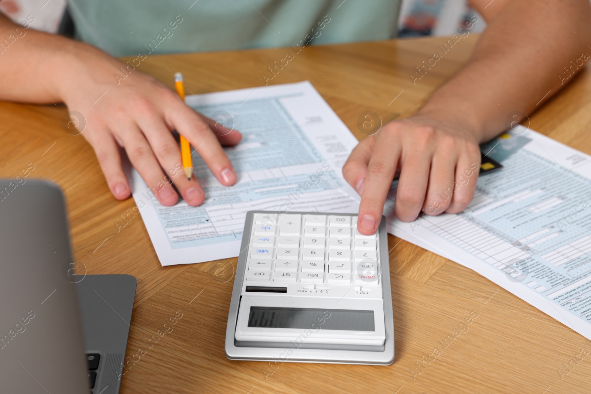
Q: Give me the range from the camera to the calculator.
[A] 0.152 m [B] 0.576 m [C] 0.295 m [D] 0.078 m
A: B
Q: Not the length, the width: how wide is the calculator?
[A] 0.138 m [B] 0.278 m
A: A
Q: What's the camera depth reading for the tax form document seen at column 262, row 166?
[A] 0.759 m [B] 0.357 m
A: A
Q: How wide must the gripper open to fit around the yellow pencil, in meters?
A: 0.006 m
